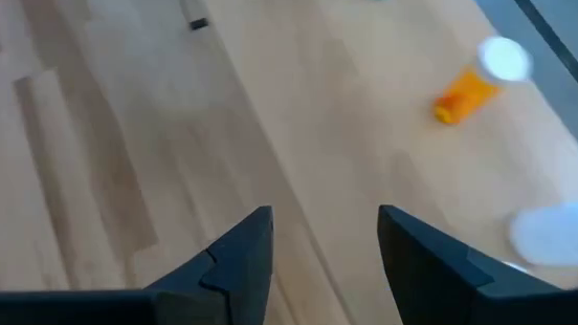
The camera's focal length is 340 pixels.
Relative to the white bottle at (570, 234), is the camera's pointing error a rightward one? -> no
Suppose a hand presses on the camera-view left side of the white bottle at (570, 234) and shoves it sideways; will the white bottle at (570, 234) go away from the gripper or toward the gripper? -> away from the gripper
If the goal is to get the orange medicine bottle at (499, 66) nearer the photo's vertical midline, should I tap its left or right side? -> right
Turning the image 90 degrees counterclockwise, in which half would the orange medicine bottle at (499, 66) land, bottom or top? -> top
